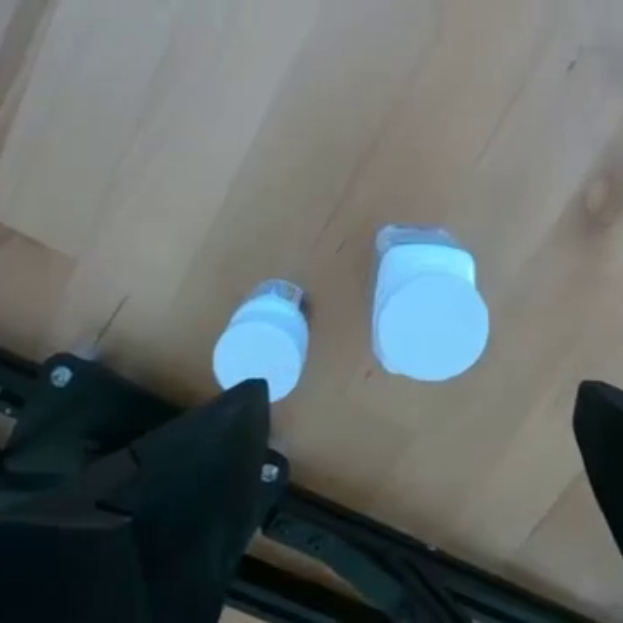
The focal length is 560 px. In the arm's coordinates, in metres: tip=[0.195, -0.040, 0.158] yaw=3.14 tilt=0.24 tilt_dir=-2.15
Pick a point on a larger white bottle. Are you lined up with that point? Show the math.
Larger white bottle: at (428, 321)
Going straight down, the gripper lands at: (345, 305)
Gap right in the picture ~ 0.021 m
Gap up in the picture ~ 0.005 m (as if seen from straight overhead; perspective puts the point's pixel below the landing spot)
Picture right, in the arm's axes = (cos(yaw), sin(yaw)) = (cos(3.14), sin(3.14)) = (-1.000, 0.002)
Picture up, in the arm's axes = (-sin(yaw), cos(yaw)) = (-0.002, -1.000)
Move = gap right * picture right + gap up * picture up = 0.021 * (-1.000, 0.002) + 0.005 * (-0.002, -1.000) = (-0.021, -0.005) m
Goal = tip + move = (0.195, -0.040) + (-0.021, -0.005) = (0.174, -0.045) m
Distance to move = sqrt((-0.021)**2 + (-0.005)**2) = 0.022 m
Lined up (within 0.02 m)? 0.022 >= 0.02, so no
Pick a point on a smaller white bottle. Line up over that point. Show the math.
Smaller white bottle: at (262, 346)
Going straight down, the gripper lands at: (345, 305)
Gap right in the picture ~ -0.037 m
Gap up in the picture ~ -0.006 m
Picture right, in the arm's axes = (cos(yaw), sin(yaw)) = (cos(3.14), sin(3.14)) = (-1.000, 0.002)
Picture up, in the arm's axes = (-sin(yaw), cos(yaw)) = (-0.002, -1.000)
Move = gap right * picture right + gap up * picture up = -0.037 * (-1.000, 0.002) + (-0.006) * (-0.002, -1.000) = (0.037, 0.006) m
Goal = tip + move = (0.195, -0.040) + (0.037, 0.006) = (0.232, -0.034) m
Distance to move = sqrt(0.037**2 + 0.006**2) = 0.037 m
Already lined up (within 0.02 m)? 0.037 >= 0.02, so no
